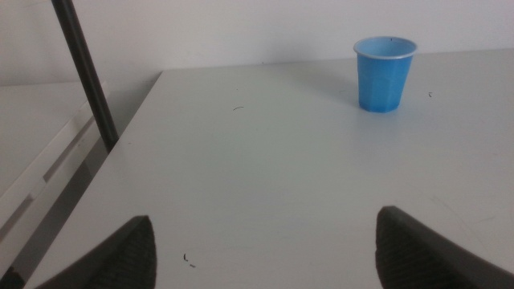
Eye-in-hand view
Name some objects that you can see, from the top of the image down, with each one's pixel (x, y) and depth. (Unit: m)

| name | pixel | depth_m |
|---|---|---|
| black metal pole | [65, 10] | 0.355 |
| blue paper cup | [383, 63] | 0.409 |

